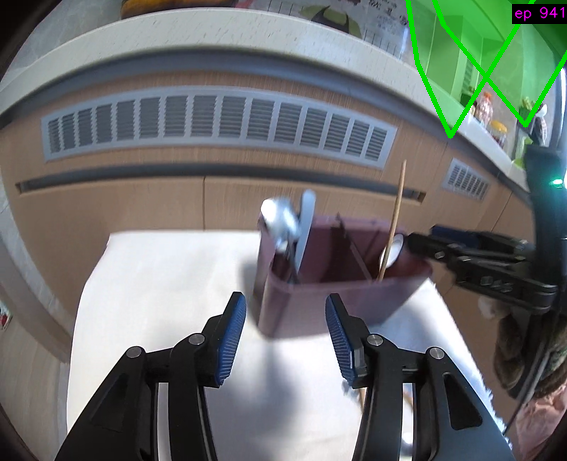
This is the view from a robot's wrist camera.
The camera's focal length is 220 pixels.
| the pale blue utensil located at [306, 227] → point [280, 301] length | 3.1 inches. |
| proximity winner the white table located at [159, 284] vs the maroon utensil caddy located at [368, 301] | The maroon utensil caddy. |
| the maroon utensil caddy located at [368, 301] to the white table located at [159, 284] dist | 9.5 inches. |
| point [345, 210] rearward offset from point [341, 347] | 11.8 inches. |
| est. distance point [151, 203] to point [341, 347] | 12.7 inches. |
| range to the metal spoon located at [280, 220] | 7.9 inches. |
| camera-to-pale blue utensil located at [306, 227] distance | 8.3 inches. |
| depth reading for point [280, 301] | 6.5 inches. |
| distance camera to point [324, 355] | 8.5 inches. |
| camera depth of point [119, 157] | 8.9 inches. |
